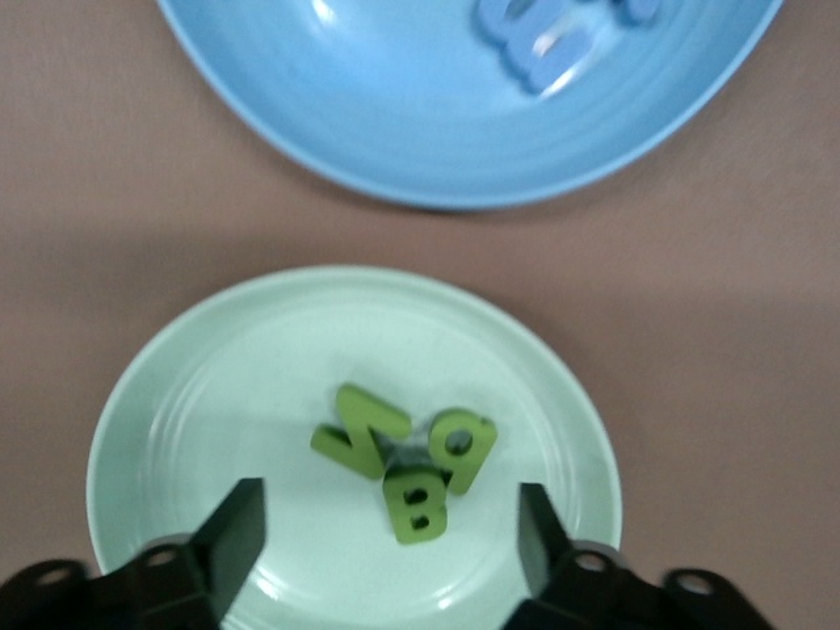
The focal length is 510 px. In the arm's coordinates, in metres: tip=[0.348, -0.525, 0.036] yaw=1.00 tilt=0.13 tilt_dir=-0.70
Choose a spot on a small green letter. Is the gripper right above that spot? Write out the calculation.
Small green letter: at (415, 491)
Going straight down, the gripper lands at: (398, 465)
Offset right in the picture ≈ 0.007 m
Offset up in the picture ≈ -0.012 m
Picture right, in the arm's axes = (cos(yaw), sin(yaw)) = (cos(1.00), sin(1.00)) = (0.540, 0.841)
Picture up, in the arm's axes = (-sin(yaw), cos(yaw)) = (-0.841, 0.540)
Move = offset right · picture right + offset up · picture up = 0.007 · (0.540, 0.841) + (-0.012) · (-0.841, 0.540) = (0.014, -0.001) m
Target = tip + move = (0.348, -0.525) + (0.014, -0.001) = (0.362, -0.526) m
Length of the move = √(0.014² + (-0.001)²) = 0.014 m
Lined up (within 0.02 m)? 0.014 < 0.02, so yes
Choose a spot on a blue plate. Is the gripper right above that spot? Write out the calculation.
Blue plate: at (386, 95)
Going straight down, the gripper lands at: (398, 465)
Offset right in the picture ≈ 0.001 m
Offset up in the picture ≈ 0.132 m
Picture right, in the arm's axes = (cos(yaw), sin(yaw)) = (cos(1.00), sin(1.00)) = (0.540, 0.841)
Picture up, in the arm's axes = (-sin(yaw), cos(yaw)) = (-0.841, 0.540)
Move = offset right · picture right + offset up · picture up = 0.001 · (0.540, 0.841) + 0.132 · (-0.841, 0.540) = (-0.110, 0.072) m
Target = tip + move = (0.348, -0.525) + (-0.110, 0.072) = (0.238, -0.453) m
Length of the move = √((-0.110)² + 0.072²) = 0.131 m
Lined up (within 0.02 m)? 0.131 ≥ 0.02, so no
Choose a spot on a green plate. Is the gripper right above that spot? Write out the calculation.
Green plate: at (223, 400)
Going straight down, the gripper lands at: (398, 465)
Offset right in the picture ≈ -0.066 m
Offset up in the picture ≈ 0.025 m
Picture right, in the arm's axes = (cos(yaw), sin(yaw)) = (cos(1.00), sin(1.00)) = (0.540, 0.841)
Picture up, in the arm's axes = (-sin(yaw), cos(yaw)) = (-0.841, 0.540)
Move = offset right · picture right + offset up · picture up = -0.066 · (0.540, 0.841) + 0.025 · (-0.841, 0.540) = (-0.057, -0.042) m
Target = tip + move = (0.348, -0.525) + (-0.057, -0.042) = (0.291, -0.567) m
Length of the move = √((-0.057)² + (-0.042)²) = 0.071 m
Lined up (within 0.02 m)? 0.071 ≥ 0.02, so no
